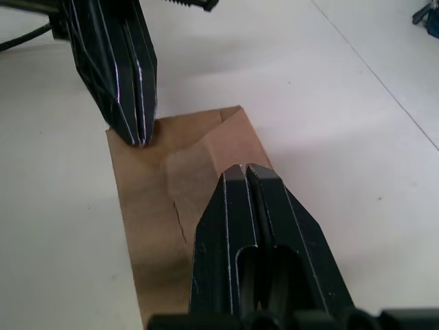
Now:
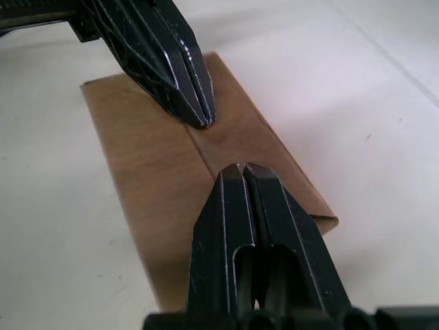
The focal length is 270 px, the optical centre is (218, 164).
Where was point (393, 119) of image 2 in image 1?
[409, 184]
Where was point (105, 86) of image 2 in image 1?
hidden
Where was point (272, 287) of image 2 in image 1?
on the gripper
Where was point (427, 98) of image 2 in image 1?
out of view
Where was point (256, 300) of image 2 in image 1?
on the gripper
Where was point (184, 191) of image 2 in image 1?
hidden
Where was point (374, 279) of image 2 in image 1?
out of view
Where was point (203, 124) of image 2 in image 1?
moved
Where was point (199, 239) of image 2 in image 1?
on the gripper
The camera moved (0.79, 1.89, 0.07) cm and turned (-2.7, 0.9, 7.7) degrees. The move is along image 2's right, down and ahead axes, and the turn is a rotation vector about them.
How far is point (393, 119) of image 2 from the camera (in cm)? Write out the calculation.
In image 1: (409, 184)
Lens distortion: small
With the camera's turn undone = (409, 184) rotated by (2.7, -0.9, -7.7) degrees = (403, 146)
Parallax in y = 146 - 119 = 27 px
Pixels from centre = 146 - 164 = -18 px
Depth = (focal length * move down - pixels from centre * move ahead) / parallax = (270 * 1.89 - (-18) * 0.07) / 27 = (510.3 - (-1.26)) / 27 = 511.56 / 27 = 18.9 cm
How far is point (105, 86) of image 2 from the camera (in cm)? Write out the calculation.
In image 1: hidden, so can't triangulate
Depth by eye ≈ 12.5 cm
